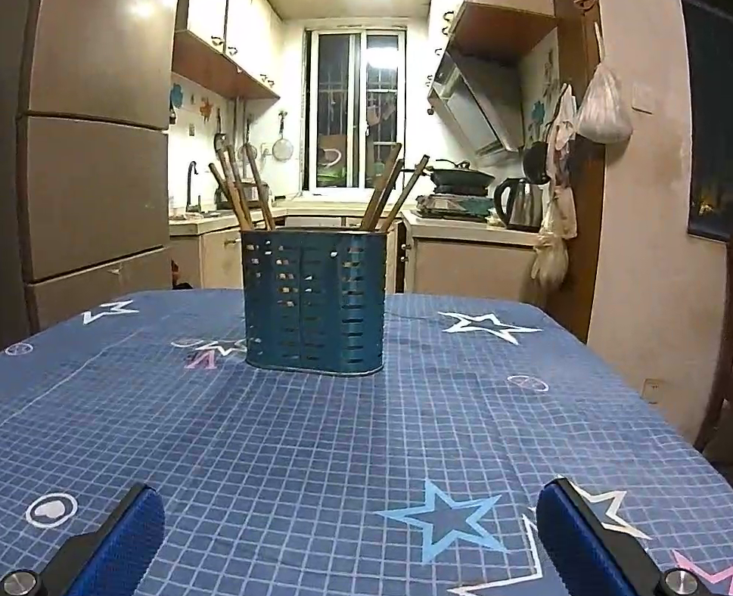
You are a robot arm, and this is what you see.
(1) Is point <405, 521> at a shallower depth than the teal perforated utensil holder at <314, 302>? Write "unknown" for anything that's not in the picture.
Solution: Yes
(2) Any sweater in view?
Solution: No
